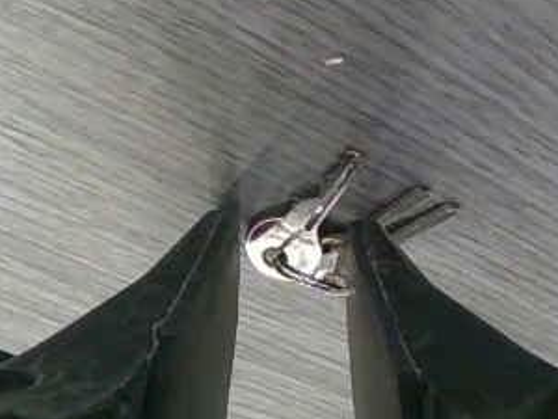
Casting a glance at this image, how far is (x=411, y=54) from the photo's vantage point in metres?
0.12

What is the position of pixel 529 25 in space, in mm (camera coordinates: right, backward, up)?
(38, -120, 28)

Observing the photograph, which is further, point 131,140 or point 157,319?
point 131,140

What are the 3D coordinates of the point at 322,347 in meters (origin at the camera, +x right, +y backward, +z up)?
(0.010, -0.183, -0.030)

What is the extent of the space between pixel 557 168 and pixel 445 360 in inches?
2.89

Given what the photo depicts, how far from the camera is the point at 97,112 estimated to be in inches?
5.31

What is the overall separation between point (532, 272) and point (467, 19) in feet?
0.21

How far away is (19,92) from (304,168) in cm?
5.0

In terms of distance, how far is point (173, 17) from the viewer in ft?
0.40

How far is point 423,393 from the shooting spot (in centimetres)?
6.7

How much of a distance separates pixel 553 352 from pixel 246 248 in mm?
77

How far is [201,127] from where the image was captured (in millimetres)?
137

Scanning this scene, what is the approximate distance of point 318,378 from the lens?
192 mm

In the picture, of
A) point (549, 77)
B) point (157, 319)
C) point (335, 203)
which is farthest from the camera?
point (335, 203)

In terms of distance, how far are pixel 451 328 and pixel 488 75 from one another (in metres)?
0.05

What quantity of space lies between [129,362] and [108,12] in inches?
2.41

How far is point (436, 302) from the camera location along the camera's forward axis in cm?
9.9

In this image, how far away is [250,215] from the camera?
5.99 inches

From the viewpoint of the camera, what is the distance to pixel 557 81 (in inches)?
5.03

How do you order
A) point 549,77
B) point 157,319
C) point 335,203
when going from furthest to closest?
point 335,203 > point 549,77 > point 157,319

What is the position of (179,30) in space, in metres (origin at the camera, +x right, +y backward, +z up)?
(-0.015, -0.123, 0.028)
